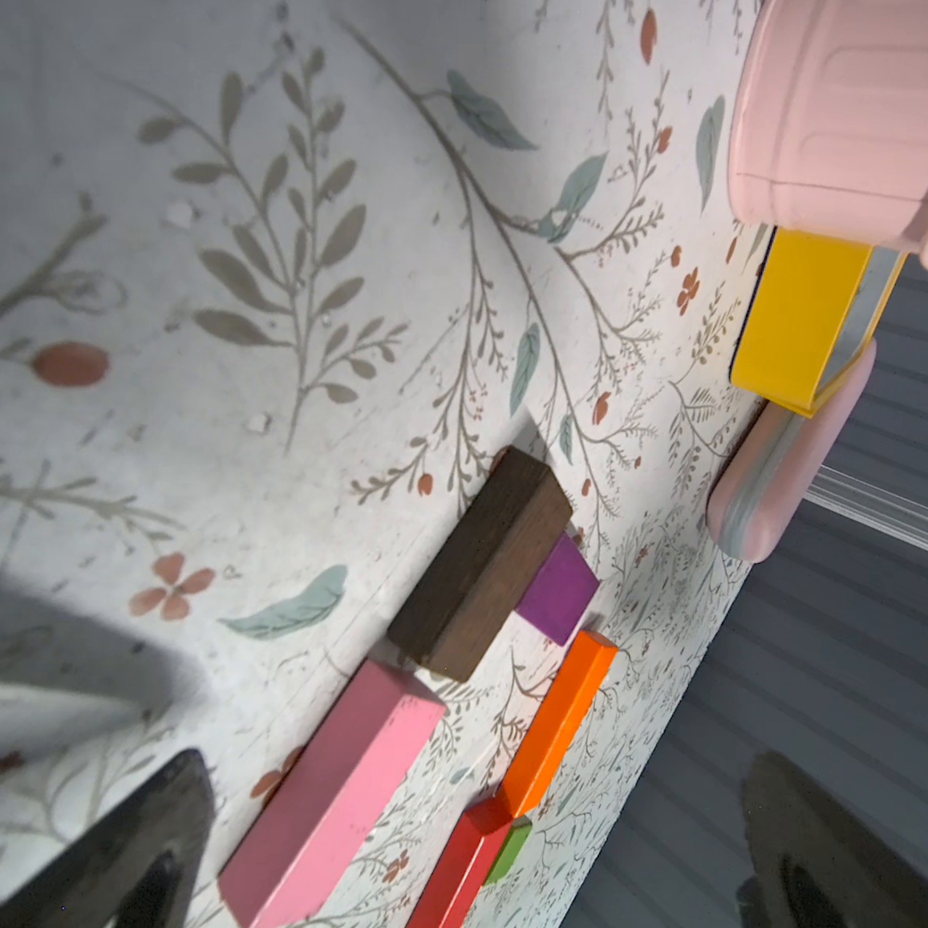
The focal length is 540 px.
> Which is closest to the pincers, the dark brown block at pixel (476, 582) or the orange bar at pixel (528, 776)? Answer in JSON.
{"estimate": "dark brown block"}
